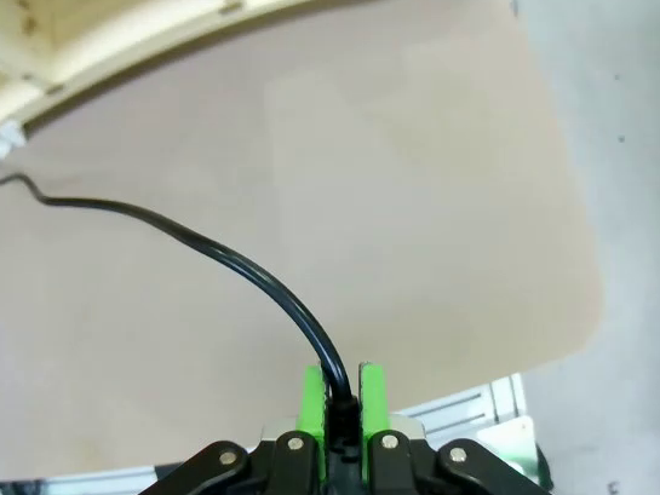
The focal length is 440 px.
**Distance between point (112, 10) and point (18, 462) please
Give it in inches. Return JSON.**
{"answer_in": 21.7}

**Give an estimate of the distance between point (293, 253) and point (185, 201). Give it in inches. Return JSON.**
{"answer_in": 4.7}

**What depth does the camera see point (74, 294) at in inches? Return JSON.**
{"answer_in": 16.5}

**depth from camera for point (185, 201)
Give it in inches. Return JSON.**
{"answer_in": 16.3}

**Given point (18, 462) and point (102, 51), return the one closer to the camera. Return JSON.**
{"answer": "point (102, 51)"}

